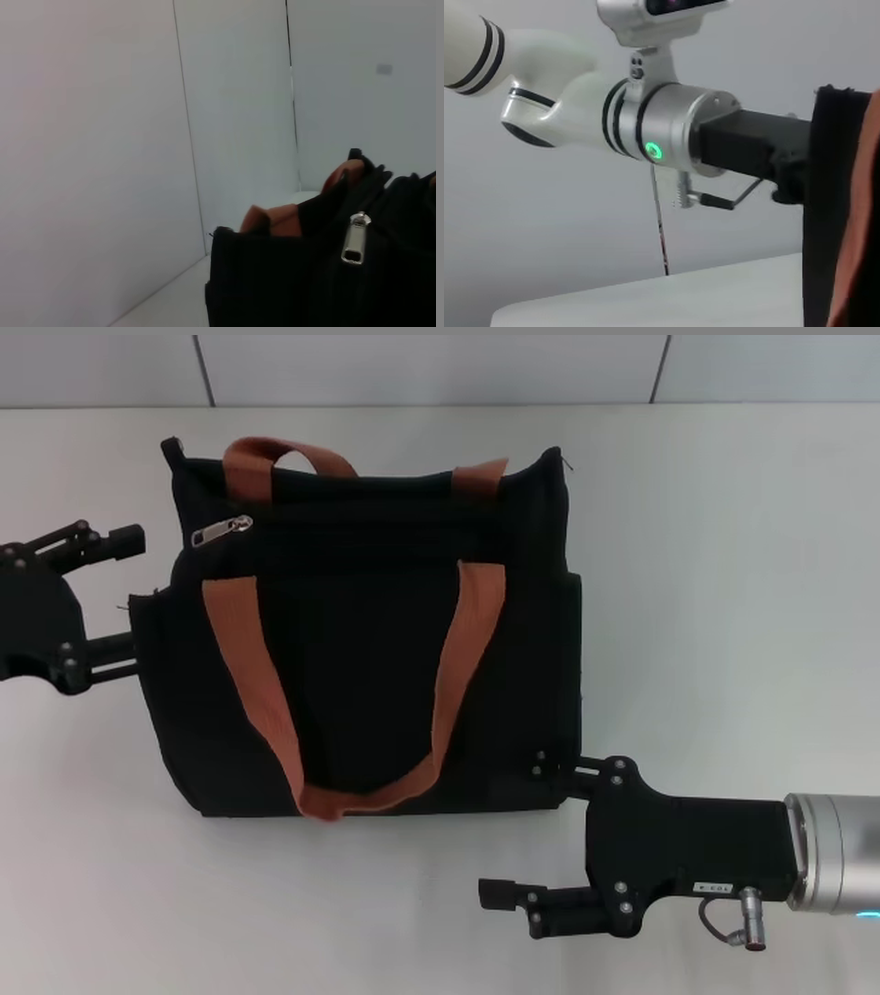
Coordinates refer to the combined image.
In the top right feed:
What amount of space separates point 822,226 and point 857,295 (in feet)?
0.138

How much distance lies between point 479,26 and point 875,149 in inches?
11.75

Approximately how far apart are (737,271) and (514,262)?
23.9 centimetres

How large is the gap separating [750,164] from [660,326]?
267 millimetres

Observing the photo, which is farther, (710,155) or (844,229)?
(710,155)

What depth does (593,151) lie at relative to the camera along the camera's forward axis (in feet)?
2.579

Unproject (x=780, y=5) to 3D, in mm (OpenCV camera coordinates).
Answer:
(129, -172, 806)

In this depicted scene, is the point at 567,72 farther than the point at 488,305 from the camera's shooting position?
No

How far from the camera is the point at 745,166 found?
44.9 centimetres

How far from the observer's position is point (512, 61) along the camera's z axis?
530mm

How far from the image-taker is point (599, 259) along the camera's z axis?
802mm

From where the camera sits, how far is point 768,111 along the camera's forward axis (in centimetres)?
81.7

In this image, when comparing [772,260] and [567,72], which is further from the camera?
[772,260]

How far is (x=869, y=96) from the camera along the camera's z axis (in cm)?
33.6

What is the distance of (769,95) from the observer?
2.674 ft

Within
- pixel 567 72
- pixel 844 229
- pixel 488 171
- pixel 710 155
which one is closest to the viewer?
pixel 844 229

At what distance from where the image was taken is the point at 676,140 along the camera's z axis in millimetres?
471

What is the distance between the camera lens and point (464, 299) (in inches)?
30.74

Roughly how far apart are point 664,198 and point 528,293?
0.180 metres

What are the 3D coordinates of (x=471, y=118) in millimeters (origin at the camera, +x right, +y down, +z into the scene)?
(-198, -47, 762)

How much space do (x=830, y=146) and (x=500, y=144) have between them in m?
0.484

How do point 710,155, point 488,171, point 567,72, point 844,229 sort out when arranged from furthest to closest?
point 488,171
point 567,72
point 710,155
point 844,229

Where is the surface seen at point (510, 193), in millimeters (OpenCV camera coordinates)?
(-161, 32, 778)
